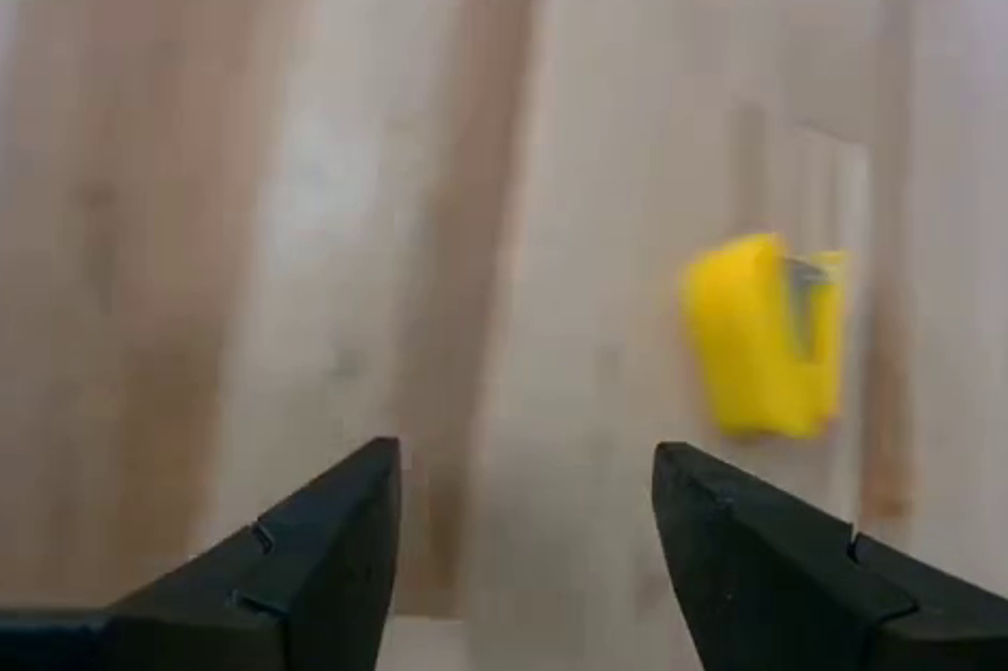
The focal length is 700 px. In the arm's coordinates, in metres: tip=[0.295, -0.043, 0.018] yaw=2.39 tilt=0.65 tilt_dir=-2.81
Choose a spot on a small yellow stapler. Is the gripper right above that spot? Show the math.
Small yellow stapler: pixel (760, 294)
Going straight down, the gripper lands at: (488, 492)
Error right in the image ≈ 0.049 m
Error up in the image ≈ 0.037 m
Image right, in the arm's axes = (cos(yaw), sin(yaw)) = (cos(2.39), sin(2.39)) = (-0.731, 0.683)
Image up, in the arm's axes = (-sin(yaw), cos(yaw)) = (-0.683, -0.731)
Move = error right × image right + error up × image up = 0.049 × (-0.731, 0.683) + 0.037 × (-0.683, -0.731) = (-0.061, 0.006) m
Target = tip + move = (0.295, -0.043) + (-0.061, 0.006) = (0.234, -0.037) m
Length of the move = √((-0.061)² + 0.006²) = 0.061 m
Lined up (within 0.02 m)? 0.061 ≥ 0.02, so no
